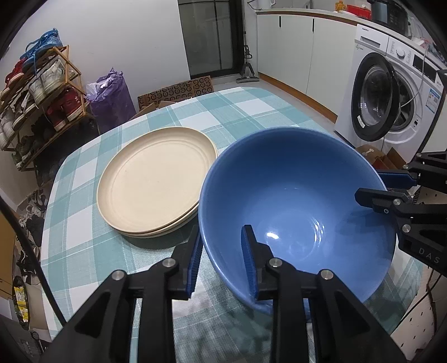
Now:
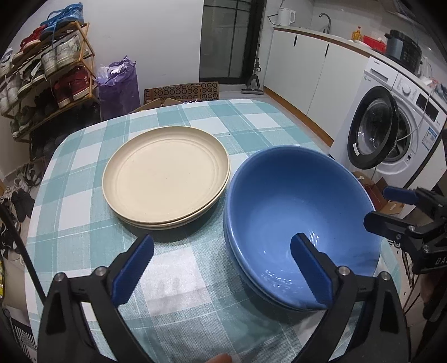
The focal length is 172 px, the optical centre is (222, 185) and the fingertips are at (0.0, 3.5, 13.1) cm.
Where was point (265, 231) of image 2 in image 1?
[260, 224]
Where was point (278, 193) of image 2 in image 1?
[268, 182]
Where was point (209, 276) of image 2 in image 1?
[209, 279]
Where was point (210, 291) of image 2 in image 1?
[210, 295]
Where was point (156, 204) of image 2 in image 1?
[150, 211]
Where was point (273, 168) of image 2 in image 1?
[260, 156]
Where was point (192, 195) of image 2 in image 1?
[184, 196]
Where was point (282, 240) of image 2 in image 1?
[282, 234]
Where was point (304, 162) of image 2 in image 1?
[292, 142]
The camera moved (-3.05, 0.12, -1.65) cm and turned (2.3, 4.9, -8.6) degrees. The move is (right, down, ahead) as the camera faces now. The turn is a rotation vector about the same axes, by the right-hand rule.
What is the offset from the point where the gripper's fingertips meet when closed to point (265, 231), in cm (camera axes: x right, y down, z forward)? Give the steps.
In image 1: (260, 224)
Lens distortion: small
Corrected for the turn = (260, 224) rotated by (-2.3, -4.9, 8.6) degrees = (238, 235)
Parallax in x = 238 - 265 = -27 px
Pixels from centre = 238 - 222 = 16 px
Depth = (focal length * move right - pixels from centre * move ahead) / parallax = (172 * (-3.05) - 16 * (-1.65)) / (-27) = (-524.6 - (-26.4)) / (-27) = -498.2 / (-27) = 18.5 cm
Right of the camera ≈ 4.8 cm
Down from the camera ≈ 5.1 cm
Offset = (right, down, depth) - fingertips = (4.8, 5.1, 18.5) - (0.0, 3.5, 13.1) = (4.8, 1.6, 5.4) cm
Between the fingers? no
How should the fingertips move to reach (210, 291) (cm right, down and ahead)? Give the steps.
In image 1: (210, 295)
Lens distortion: too large to triangulate
Depth by eye ≈ 17.3 cm
Right of the camera ≈ -1.4 cm
Down from the camera ≈ 12.4 cm
Offset = (right, down, depth) - fingertips = (-1.4, 12.4, 17.3) - (0.0, 3.5, 13.1) = (-1.4, 8.9, 4.2) cm
Between the fingers? no
